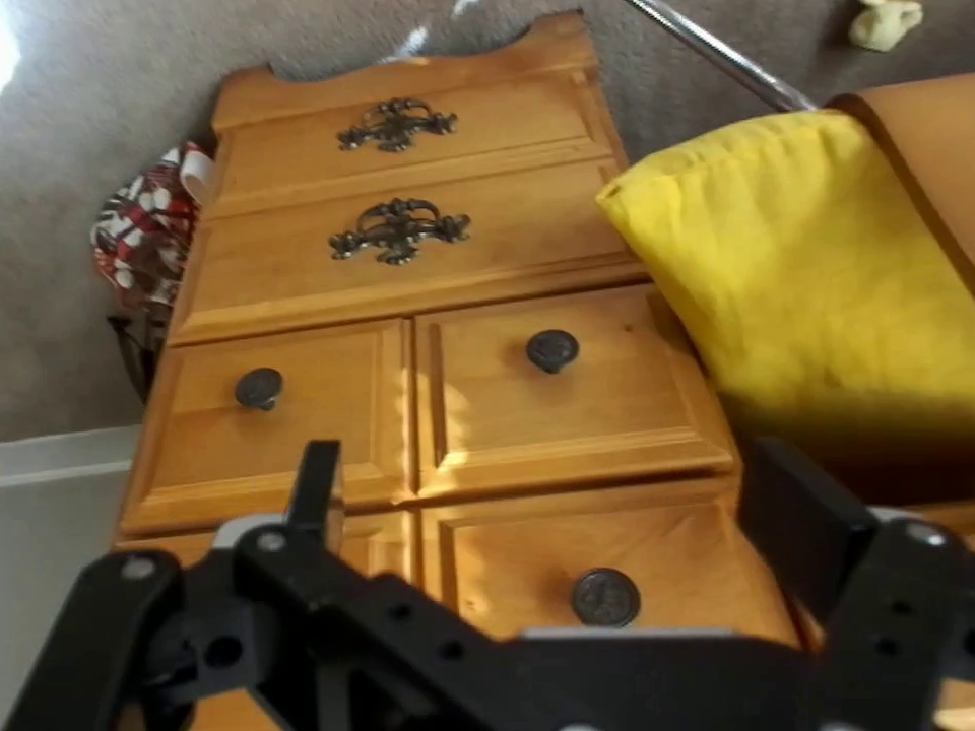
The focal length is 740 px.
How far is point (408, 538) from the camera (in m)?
0.404
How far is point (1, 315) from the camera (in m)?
1.028
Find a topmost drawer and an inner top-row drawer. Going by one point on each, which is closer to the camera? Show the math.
Topmost drawer: at (517, 92), depth ≈ 67.6 cm
Inner top-row drawer: at (548, 389), depth ≈ 44.7 cm
Compare the depths: 44.7 < 67.6
Closer to the camera: inner top-row drawer
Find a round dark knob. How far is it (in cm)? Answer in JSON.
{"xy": [553, 346], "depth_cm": 44.3}
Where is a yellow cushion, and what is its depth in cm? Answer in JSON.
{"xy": [860, 363], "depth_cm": 41.0}
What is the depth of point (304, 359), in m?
0.498
